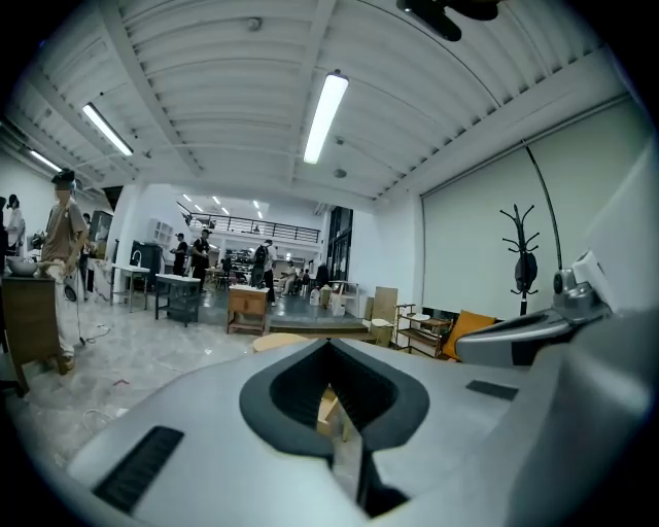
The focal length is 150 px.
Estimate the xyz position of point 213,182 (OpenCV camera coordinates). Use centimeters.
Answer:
(-230.1, -160.7, 253.8)

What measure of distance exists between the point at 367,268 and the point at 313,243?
266.9 cm

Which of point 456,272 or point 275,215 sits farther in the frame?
point 275,215

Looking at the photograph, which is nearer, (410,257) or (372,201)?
(410,257)

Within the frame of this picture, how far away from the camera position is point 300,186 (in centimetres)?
291.0

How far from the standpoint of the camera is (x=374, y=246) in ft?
11.099

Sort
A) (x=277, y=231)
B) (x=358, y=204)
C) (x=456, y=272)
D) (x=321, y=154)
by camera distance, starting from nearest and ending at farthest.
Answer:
(x=456, y=272) < (x=321, y=154) < (x=358, y=204) < (x=277, y=231)

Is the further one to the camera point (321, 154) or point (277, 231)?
point (277, 231)

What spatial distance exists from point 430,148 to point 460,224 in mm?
1154

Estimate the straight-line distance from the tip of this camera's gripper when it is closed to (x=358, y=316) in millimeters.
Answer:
3451

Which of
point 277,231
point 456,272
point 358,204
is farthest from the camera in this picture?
point 277,231

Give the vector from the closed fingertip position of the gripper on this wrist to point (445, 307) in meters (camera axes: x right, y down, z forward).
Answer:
(1.573, 0.556, 1.658)

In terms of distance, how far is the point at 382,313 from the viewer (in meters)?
2.730

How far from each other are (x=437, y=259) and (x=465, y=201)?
918mm

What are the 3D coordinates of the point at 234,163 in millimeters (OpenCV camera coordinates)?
(-1679, -1784, 2283)

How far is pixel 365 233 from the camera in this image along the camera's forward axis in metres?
3.855

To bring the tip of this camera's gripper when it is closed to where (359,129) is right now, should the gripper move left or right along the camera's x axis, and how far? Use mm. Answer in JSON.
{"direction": "right", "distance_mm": 401}

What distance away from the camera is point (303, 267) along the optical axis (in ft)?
18.687

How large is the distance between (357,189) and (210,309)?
3694 millimetres

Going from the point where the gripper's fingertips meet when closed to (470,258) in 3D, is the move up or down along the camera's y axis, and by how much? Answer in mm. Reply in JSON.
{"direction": "up", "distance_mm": 93}

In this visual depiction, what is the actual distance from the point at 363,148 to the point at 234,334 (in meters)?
3.485

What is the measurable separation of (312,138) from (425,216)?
2.082m

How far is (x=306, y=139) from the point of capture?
71.16 inches

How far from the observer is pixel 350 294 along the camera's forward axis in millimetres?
3448

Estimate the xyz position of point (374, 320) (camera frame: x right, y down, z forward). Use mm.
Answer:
(743, 938, 2353)

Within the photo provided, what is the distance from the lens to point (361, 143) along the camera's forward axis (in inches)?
73.23

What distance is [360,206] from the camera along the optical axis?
130.84 inches
